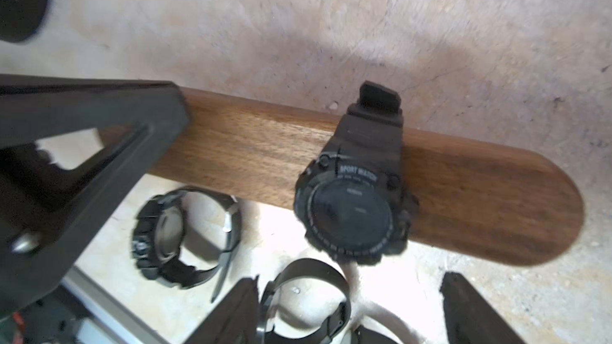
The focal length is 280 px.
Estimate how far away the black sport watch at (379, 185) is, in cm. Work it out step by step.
Real size: about 4.5 cm
Edges: (323, 147), (416, 211)
Size in pixels = sqrt((416 - 323)^2 + (211 - 147)^2) = 113 px
Depth = focal length * real size / size in pixels = 280 * 4.5 / 113 = 11.2 cm
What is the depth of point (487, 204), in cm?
12.3
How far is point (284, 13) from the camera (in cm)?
22.8
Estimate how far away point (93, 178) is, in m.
0.12
